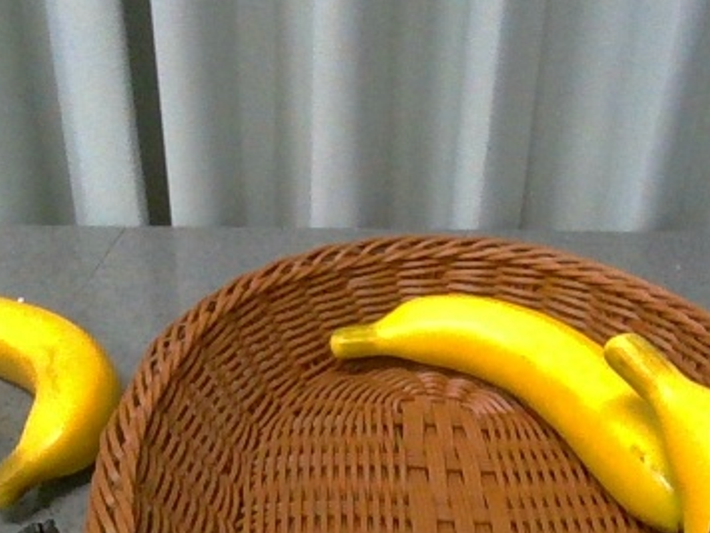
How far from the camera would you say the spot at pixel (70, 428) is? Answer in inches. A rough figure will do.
It's roughly 13 in from the lens.
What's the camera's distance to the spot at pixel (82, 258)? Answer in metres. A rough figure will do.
The camera is 0.57 m from the spot at pixel (82, 258).
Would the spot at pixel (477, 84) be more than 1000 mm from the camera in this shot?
No
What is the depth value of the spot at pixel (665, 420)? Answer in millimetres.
290 mm.
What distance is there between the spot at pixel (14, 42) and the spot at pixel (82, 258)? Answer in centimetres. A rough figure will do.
Just about 18 cm.
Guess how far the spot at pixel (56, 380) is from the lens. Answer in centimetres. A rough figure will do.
It's roughly 35 cm from the lens.
